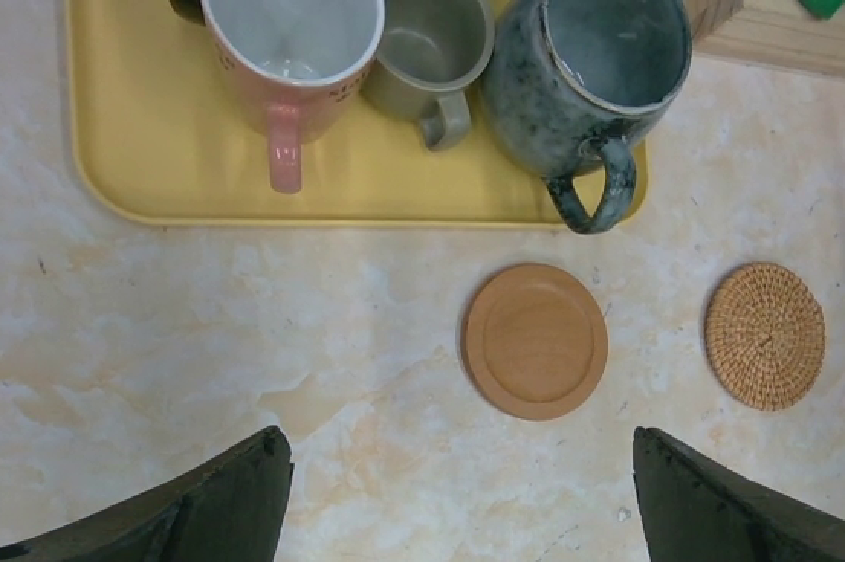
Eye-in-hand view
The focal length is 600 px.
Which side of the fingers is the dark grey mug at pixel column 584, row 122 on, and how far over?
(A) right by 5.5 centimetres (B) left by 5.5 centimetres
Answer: A
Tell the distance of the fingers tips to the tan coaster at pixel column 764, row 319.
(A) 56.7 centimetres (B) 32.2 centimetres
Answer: B
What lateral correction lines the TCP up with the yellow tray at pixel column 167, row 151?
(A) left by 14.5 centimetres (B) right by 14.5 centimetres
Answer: A
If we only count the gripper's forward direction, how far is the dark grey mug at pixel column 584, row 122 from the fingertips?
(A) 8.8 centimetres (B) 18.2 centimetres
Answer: B
